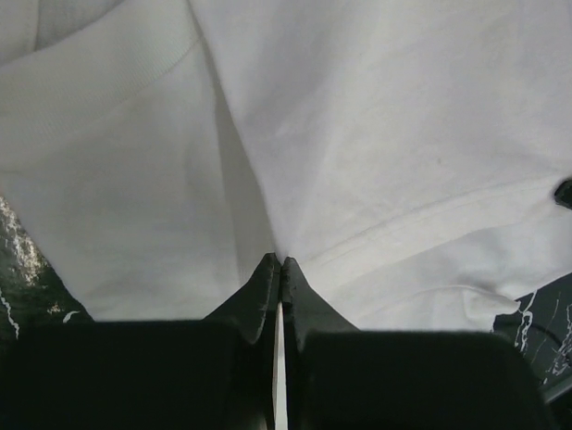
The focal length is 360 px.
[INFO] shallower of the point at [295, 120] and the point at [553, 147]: the point at [295, 120]
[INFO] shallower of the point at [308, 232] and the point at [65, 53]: the point at [65, 53]
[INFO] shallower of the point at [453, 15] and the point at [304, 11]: the point at [304, 11]
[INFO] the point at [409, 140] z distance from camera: 17.9 centimetres
